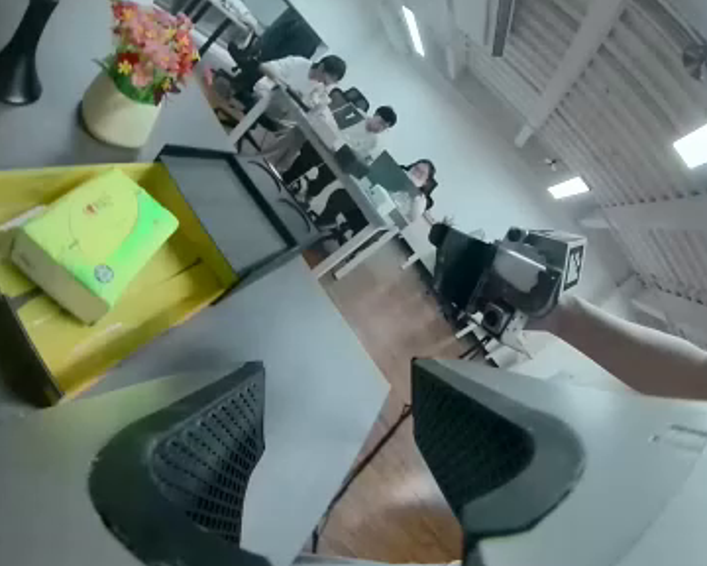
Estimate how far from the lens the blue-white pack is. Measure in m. This image doesn't seem to have a blue-white pack in it.
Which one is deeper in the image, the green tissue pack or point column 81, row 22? Point column 81, row 22
